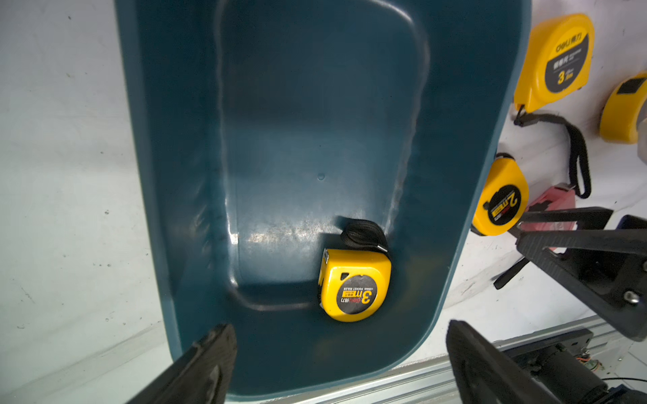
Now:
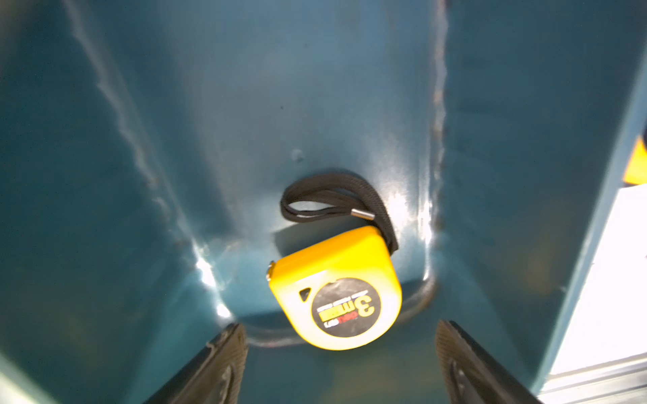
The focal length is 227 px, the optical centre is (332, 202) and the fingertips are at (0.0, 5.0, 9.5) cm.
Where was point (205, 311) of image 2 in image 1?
[222, 274]
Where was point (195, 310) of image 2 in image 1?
[213, 269]
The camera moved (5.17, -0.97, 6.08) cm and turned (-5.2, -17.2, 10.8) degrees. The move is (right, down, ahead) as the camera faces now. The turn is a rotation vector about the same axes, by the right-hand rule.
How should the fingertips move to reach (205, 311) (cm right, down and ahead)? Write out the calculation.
Match in image 1: (222, 274)
Lens distortion: small
With the camera's turn undone = (222, 274) rotated by (5.2, 17.2, -10.8) degrees = (310, 258)
Parallax in x = 310 − 205 = 105 px
Pixels from centre = 310 − 332 = -22 px
Depth = (focal length × move right − pixels from centre × move ahead) / parallax = (227 × 5.17 − (-22) × 6.08) / 105 = (1173.59 − (-133.76)) / 105 = 1307.35 / 105 = 12.5 cm
Right of the camera ≈ -7.1 cm
Down from the camera ≈ 5.6 cm
From the fingertips = (right, down, depth) − fingertips = (-7.1, 5.6, 12.5) − (0.0, 5.0, 9.5) = (-7.1, 0.6, 3.0) cm
Between the fingers? no
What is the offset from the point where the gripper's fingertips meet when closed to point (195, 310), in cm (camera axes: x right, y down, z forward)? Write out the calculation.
Match in image 1: (213, 269)
Lens distortion: small
With the camera's turn undone = (213, 269) rotated by (5.2, 17.2, -10.8) degrees = (302, 255)
Parallax in x = 302 − 195 = 107 px
Pixels from centre = 302 − 332 = -30 px
Depth = (focal length × move right − pixels from centre × move ahead) / parallax = (227 × 5.17 − (-30) × 6.08) / 107 = (1173.59 − (-182.4)) / 107 = 1355.99 / 107 = 12.7 cm
Right of the camera ≈ -7.7 cm
Down from the camera ≈ 5.6 cm
From the fingertips = (right, down, depth) − fingertips = (-7.7, 5.6, 12.7) − (0.0, 5.0, 9.5) = (-7.7, 0.6, 3.2) cm
Between the fingers? no
